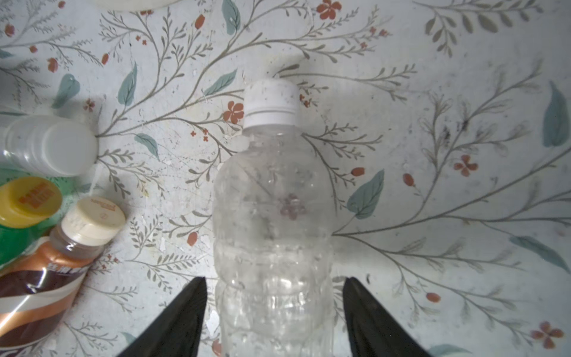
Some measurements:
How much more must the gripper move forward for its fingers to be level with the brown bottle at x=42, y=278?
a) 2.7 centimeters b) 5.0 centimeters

a) 2.7 centimeters

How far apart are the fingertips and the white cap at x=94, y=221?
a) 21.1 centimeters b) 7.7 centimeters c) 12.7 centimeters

c) 12.7 centimeters

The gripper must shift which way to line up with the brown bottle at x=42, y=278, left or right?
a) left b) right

a) left

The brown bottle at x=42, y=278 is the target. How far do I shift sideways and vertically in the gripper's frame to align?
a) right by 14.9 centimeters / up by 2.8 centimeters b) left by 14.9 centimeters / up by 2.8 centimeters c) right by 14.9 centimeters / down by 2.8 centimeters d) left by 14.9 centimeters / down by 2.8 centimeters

d) left by 14.9 centimeters / down by 2.8 centimeters

